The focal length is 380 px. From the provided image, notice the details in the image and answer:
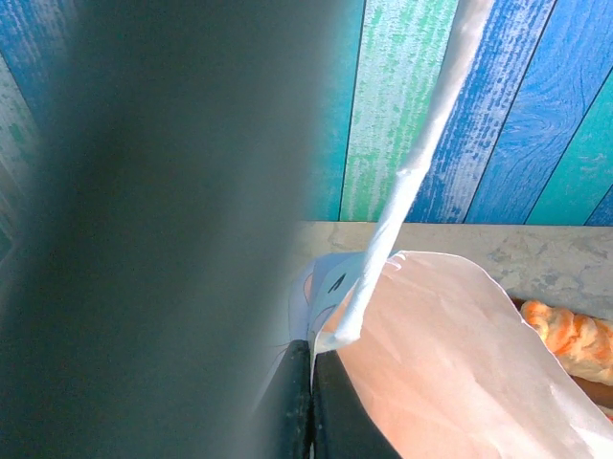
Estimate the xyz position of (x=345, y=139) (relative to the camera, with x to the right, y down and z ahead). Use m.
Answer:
(0.047, -0.115, 0.472)

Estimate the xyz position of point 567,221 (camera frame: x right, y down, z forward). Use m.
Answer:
(0.396, -0.013, 0.565)

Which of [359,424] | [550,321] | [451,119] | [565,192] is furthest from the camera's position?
[565,192]

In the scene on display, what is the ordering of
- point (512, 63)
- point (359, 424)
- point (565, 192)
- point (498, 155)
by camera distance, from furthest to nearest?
point (565, 192) > point (498, 155) > point (512, 63) > point (359, 424)

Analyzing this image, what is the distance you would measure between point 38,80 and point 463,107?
0.488 meters

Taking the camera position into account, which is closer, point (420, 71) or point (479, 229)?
point (420, 71)

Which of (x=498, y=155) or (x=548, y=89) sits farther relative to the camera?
(x=498, y=155)

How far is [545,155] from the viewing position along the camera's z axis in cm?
48.8

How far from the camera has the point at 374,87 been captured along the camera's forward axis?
1.401 feet

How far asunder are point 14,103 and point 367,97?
0.412 m

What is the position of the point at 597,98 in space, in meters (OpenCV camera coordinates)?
(0.340, -0.156, 0.435)

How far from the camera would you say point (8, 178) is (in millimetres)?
492

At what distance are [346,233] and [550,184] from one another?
0.295 metres

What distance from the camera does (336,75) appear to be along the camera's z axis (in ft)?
1.370

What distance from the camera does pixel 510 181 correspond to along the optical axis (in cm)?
51.5

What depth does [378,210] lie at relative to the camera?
1.802ft

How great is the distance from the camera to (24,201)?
51.2cm

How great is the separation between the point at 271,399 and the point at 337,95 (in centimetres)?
41.4

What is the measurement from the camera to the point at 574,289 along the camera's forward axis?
46.6cm

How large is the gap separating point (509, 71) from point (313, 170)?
0.252 meters

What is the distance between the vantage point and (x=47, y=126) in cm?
43.9

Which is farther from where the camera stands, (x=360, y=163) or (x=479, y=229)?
(x=479, y=229)

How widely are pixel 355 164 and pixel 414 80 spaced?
126 millimetres
